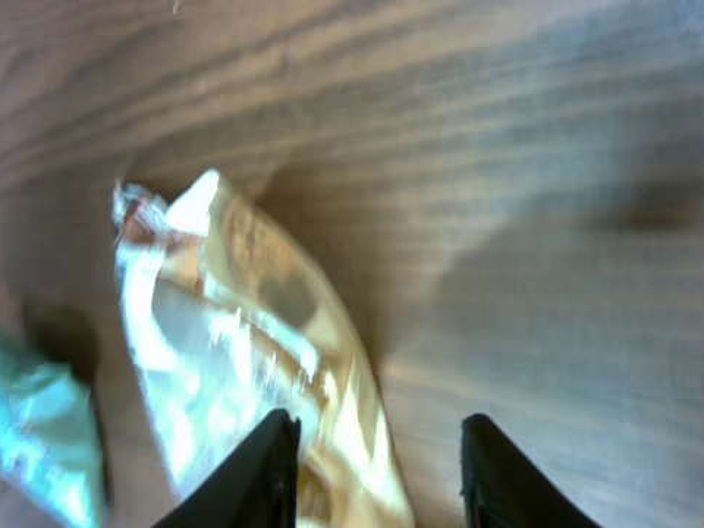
The surface at (631, 365) and the surface at (415, 371) sit about 3 inches from each other.
Of the two, the surface at (292, 147) and the surface at (569, 371), the farther is the surface at (292, 147).
Relative to the camera, the surface at (415, 371) sits at a depth of 6 inches.
Depth-wise, of the surface at (319, 364) and the surface at (631, 365), the nearer is the surface at (631, 365).
The range from the camera to the surface at (157, 483) is 10 inches.
The distance between the lens and the surface at (185, 52) is 7 inches.
